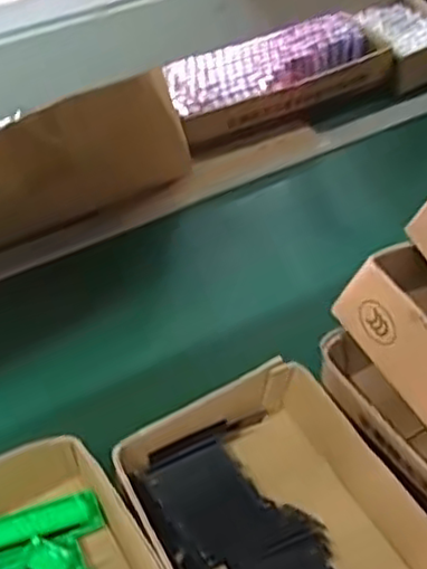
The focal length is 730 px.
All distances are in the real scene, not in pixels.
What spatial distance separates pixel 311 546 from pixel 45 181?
48.1 cm

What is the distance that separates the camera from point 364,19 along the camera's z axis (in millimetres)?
1413

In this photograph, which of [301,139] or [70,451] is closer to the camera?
[70,451]

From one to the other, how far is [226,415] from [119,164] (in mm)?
333

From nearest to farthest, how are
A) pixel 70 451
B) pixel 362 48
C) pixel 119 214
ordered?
1. pixel 70 451
2. pixel 119 214
3. pixel 362 48

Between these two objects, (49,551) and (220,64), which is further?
(220,64)

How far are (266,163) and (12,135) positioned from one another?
0.507 meters

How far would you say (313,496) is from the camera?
749 millimetres

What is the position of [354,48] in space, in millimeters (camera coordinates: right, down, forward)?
(238, -400, 1268)

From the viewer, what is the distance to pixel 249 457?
77.8 cm

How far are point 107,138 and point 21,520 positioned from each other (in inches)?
17.14

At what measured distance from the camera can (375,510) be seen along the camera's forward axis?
70.5 centimetres

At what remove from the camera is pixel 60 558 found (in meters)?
0.649

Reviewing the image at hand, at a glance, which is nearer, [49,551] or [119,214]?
[49,551]

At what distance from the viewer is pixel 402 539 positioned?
2.232 ft

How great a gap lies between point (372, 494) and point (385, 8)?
103.5 cm

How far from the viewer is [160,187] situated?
43.37 inches

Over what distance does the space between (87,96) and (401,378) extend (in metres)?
0.450

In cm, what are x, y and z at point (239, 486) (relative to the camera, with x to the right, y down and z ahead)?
(2.5, 20.0, 71.5)

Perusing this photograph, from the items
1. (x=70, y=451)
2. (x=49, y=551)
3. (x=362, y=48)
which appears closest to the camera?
(x=49, y=551)

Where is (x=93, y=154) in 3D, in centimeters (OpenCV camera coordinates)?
(-14.1, -15.1, 84.5)

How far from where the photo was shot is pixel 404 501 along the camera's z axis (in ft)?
2.204

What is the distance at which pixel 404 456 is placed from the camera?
70.8 centimetres
